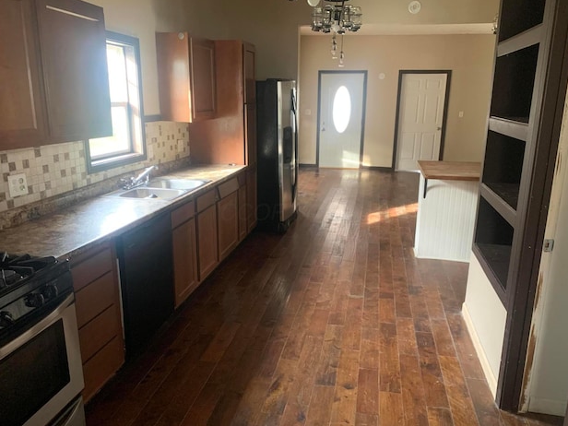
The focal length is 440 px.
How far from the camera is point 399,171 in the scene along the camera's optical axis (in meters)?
9.07

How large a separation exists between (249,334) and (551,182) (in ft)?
6.44

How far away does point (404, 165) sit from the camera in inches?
357

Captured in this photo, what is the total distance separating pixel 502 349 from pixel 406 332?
82 centimetres

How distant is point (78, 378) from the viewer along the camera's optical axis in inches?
72.2

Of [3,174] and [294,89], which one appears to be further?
[294,89]

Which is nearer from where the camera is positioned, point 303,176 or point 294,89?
point 294,89

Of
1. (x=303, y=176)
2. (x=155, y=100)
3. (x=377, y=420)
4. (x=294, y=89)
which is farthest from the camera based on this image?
(x=303, y=176)

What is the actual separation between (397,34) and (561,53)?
7.16 meters

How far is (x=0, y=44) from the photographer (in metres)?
1.76

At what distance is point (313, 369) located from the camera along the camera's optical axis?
8.44 feet

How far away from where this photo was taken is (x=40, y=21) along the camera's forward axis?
1.95m

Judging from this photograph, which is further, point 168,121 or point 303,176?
point 303,176

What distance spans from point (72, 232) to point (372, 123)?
7.55 m

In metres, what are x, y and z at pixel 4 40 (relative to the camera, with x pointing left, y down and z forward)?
(1.13, -0.70, 1.77)

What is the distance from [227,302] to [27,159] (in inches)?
66.6

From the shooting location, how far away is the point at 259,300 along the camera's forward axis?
11.3ft

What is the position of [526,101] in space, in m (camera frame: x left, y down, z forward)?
(-1.51, -0.69, 2.78)

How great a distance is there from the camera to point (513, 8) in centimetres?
262

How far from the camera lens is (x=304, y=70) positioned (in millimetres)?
8865

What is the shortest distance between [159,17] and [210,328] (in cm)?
263

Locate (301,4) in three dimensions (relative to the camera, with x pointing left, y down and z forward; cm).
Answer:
(-21, -250, 529)

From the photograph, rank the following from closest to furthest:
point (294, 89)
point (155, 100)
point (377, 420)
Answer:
1. point (377, 420)
2. point (155, 100)
3. point (294, 89)
